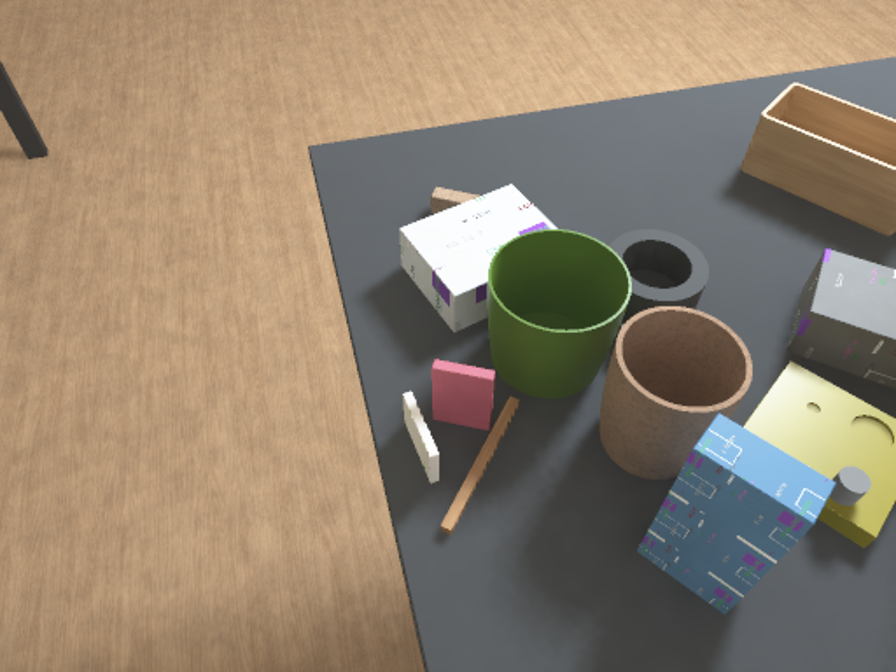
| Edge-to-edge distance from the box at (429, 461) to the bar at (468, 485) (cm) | 2.3 |
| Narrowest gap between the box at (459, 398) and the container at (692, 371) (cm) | 10.0 |
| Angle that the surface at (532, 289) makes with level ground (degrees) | 85 |
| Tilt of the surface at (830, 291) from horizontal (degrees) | 0 |
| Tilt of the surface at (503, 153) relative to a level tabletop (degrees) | 0 |
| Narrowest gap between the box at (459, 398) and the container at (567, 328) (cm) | 4.0 |
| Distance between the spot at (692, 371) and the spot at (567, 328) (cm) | 15.2 |
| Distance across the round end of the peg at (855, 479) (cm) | 2.6 |
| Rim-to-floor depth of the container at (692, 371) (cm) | 12.6 |
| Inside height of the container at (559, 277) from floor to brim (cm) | 11.5 |
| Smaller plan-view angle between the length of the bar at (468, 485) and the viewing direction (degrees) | 27 |
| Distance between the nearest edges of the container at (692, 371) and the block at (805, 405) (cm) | 1.9 |
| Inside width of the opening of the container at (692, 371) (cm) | 10.3 |
